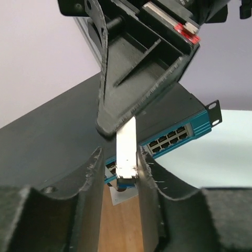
how far in front of the tool tip is the blue port strip @ (184, 131), along the approach
(Unit: cm)
Answer:
9.4
The distance from the gripper fingertips to the plug @ (126, 152) is what in cm?
Answer:
0.6
Should the TCP slide left or right to align with the blue port strip @ (184, 131)?
Answer:
right
